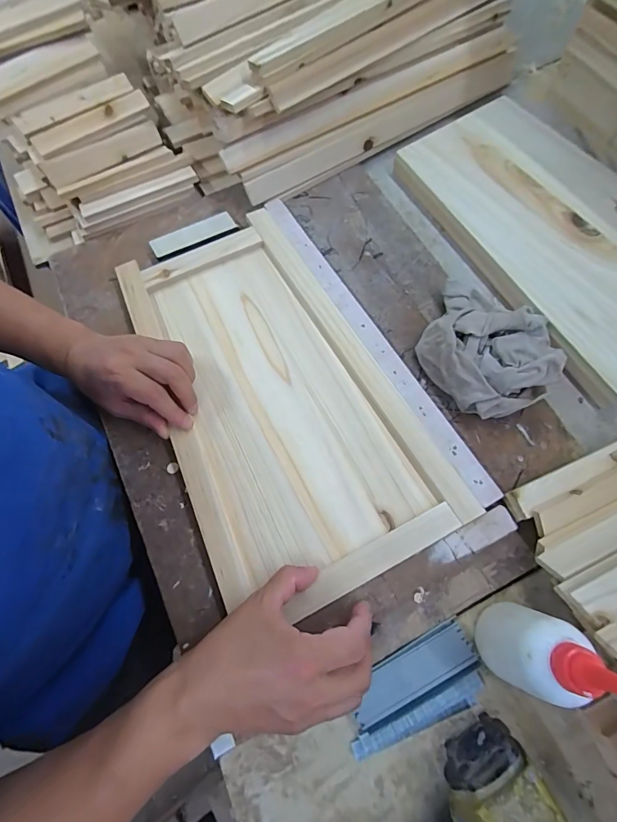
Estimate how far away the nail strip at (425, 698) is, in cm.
32.9
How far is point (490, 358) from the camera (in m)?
0.387
